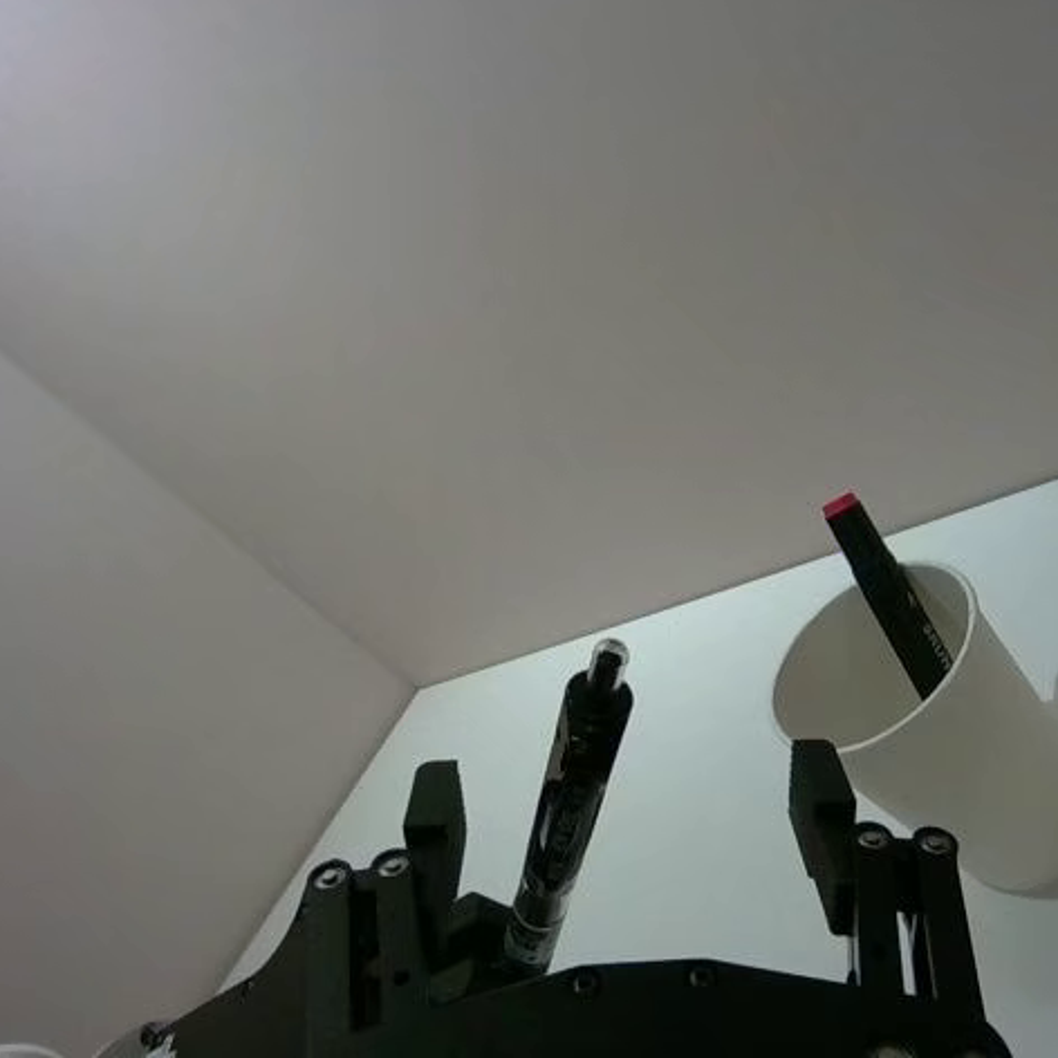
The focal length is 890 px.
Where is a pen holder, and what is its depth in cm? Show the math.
Position in the image: (976, 760)
Endpoints: (888, 811), (1009, 655)
Size in the image = sqrt((1009 - 888)^2 + (811 - 655)^2) = 197 px
Real size: about 7.0 cm
Depth = focal length * real size / size in the image = 890 * 7.0 / 197 = 31.6 cm
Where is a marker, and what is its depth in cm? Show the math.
Position in the image: (572, 776)
Endpoints: (538, 800), (596, 814)
Size in the image = sqrt((596 - 538)^2 + (814 - 800)^2) = 60 px
Real size: about 1.2 cm
Depth = focal length * real size / size in the image = 890 * 1.2 / 60 = 17.8 cm
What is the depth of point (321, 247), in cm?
60.6
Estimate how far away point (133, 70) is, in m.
0.558
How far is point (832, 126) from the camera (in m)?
0.418
